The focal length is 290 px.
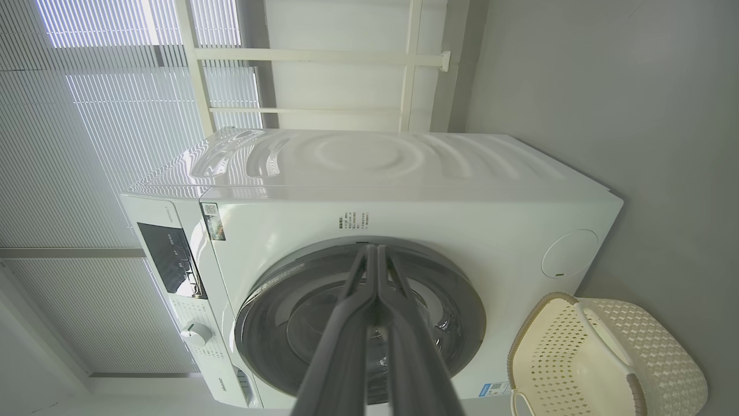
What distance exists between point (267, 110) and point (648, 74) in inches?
50.67

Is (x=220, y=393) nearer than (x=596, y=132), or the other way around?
(x=596, y=132)

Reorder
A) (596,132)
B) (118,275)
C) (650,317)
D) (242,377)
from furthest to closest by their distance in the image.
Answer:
(118,275) > (242,377) > (596,132) > (650,317)

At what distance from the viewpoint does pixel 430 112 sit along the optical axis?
1.325 m

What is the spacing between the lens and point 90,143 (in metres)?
1.375

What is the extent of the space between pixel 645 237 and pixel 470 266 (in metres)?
0.289

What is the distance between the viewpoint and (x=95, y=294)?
5.956 feet

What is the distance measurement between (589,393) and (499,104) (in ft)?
2.735

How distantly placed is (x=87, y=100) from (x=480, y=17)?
178.0cm

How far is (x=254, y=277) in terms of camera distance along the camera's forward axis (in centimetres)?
49.7

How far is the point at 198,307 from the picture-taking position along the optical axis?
0.535 metres

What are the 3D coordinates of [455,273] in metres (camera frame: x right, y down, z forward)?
(0.148, 0.071, 0.474)

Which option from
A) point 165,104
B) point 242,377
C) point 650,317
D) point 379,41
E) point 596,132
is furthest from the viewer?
point 165,104

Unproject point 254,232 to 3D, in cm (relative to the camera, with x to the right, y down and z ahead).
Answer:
(-18.0, 0.2, 45.2)

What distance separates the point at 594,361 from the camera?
554mm

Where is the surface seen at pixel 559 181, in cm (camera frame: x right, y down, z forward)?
(36.7, -9.5, 53.4)

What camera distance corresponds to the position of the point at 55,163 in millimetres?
1419

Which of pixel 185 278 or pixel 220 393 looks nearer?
pixel 185 278

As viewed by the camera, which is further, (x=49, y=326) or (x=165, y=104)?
(x=49, y=326)

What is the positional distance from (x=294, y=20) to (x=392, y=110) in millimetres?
537

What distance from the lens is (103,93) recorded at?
1306 millimetres

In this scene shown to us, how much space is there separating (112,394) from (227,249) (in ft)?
8.720

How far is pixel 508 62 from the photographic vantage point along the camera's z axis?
86.6 cm
